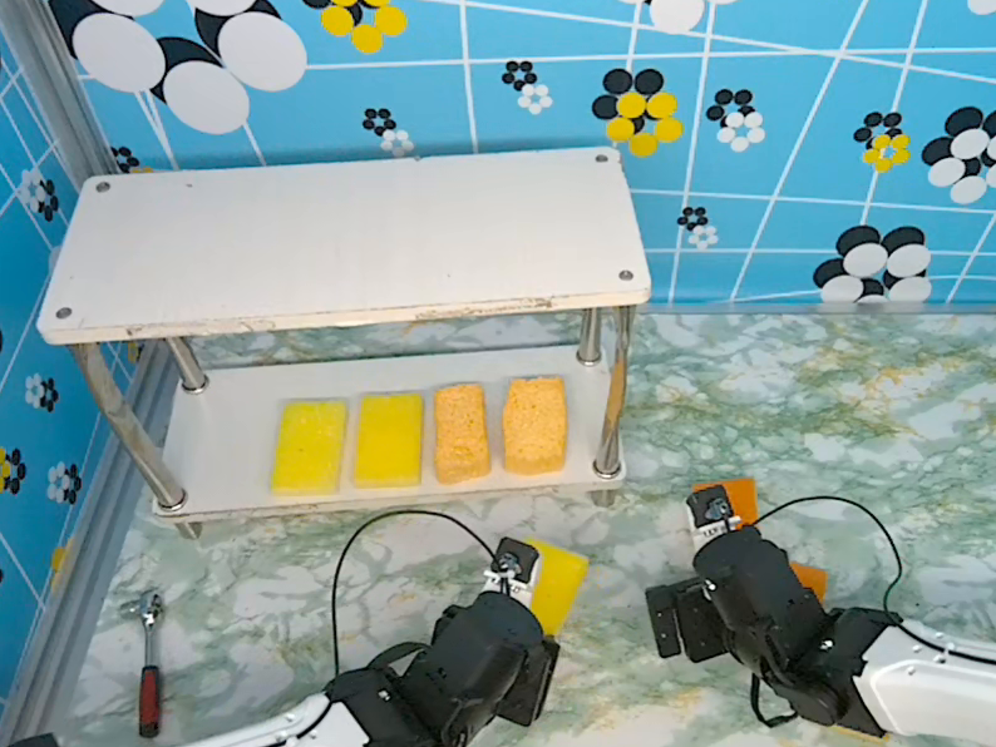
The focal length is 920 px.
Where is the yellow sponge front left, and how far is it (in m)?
(388, 425), 1.017 m
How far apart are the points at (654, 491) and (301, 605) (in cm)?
40.2
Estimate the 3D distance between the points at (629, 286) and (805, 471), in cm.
42.2
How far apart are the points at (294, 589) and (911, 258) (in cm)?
87.0
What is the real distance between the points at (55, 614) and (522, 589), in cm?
58.3
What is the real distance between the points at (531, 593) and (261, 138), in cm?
63.6
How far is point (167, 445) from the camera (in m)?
1.014
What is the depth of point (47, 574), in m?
1.020
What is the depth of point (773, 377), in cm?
115.8
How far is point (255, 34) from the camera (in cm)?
97.3
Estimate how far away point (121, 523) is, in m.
1.045
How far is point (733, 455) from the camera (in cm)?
108.6
